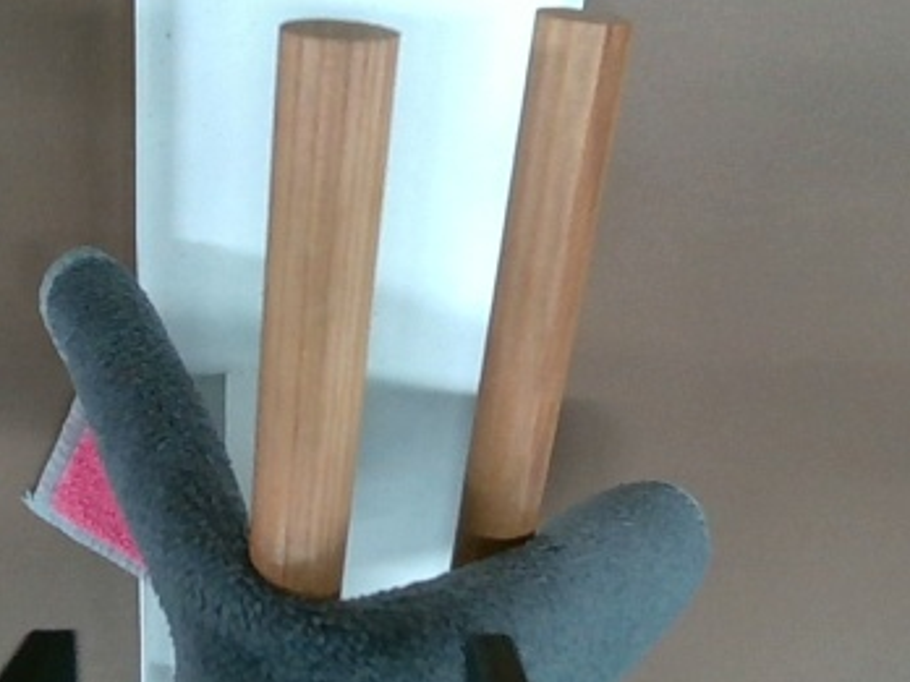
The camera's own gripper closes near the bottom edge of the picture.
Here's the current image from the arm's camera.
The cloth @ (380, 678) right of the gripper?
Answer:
yep
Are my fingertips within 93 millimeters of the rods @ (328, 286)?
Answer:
yep
